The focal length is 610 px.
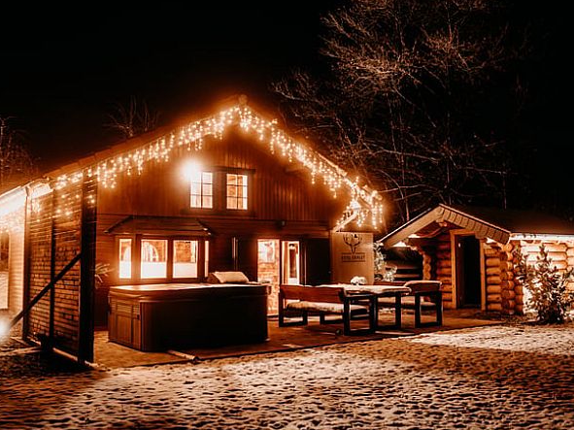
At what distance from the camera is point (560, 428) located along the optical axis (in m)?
5.57

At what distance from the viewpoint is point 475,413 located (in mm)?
6101

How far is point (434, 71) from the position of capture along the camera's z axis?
23.4 metres

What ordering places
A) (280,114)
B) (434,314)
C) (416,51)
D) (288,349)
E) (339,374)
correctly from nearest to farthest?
(339,374)
(288,349)
(434,314)
(416,51)
(280,114)

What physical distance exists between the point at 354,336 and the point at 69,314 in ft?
17.9

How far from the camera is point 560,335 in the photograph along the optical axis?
1219 cm

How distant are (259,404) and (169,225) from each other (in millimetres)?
8649

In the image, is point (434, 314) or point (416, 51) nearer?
point (434, 314)

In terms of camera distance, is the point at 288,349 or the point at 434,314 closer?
the point at 288,349

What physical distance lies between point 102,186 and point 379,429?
1021 cm

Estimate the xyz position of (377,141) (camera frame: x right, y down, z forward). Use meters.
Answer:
(3.70, -3.02, 24.69)

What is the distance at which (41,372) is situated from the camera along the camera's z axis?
28.0 feet

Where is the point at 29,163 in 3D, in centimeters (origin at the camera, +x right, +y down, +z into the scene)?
(-1475, -296, 3493)

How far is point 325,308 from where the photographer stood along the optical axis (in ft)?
42.2

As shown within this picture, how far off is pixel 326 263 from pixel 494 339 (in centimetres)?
632

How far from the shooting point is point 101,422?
5850 millimetres

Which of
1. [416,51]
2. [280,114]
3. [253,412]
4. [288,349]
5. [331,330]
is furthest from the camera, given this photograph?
[280,114]

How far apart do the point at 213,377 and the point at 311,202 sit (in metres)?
9.81

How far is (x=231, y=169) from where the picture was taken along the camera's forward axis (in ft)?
52.9

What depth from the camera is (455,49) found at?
21.3 metres

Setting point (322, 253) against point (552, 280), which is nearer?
point (552, 280)

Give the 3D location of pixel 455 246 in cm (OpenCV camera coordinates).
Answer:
(499, 92, 1794)

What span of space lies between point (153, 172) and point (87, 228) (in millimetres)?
5891
